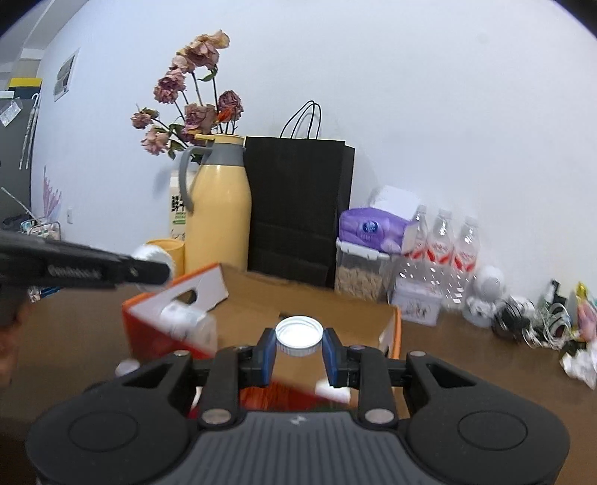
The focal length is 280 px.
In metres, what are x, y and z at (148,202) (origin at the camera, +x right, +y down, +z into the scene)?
(-0.569, -0.254, 0.914)

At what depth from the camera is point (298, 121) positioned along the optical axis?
637 mm

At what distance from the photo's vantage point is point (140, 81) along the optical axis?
800 mm

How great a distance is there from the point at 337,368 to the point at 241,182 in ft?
1.61

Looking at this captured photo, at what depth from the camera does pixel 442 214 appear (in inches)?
21.67

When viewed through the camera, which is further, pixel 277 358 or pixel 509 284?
pixel 509 284

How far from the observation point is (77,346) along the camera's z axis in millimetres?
299

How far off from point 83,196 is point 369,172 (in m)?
1.43

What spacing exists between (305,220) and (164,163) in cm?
60.9

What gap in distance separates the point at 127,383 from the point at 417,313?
53.6 cm

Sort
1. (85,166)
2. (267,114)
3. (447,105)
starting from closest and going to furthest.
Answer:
(447,105) → (267,114) → (85,166)

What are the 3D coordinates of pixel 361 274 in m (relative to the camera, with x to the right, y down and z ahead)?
(0.124, 0.009, 0.544)

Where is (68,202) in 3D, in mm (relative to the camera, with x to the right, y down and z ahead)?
(-1402, -404, 1209)

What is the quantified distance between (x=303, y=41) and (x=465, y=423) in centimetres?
82.9

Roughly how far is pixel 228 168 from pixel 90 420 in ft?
1.71

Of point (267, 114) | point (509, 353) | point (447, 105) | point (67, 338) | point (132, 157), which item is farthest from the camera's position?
point (132, 157)

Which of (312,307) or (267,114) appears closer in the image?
(312,307)

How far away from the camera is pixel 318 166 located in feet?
1.78

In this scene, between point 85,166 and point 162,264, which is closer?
point 162,264

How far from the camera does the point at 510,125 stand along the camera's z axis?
44.1cm

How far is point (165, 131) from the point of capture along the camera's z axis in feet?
1.86

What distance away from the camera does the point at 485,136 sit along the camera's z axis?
47.8cm

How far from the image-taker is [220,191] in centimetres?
49.9
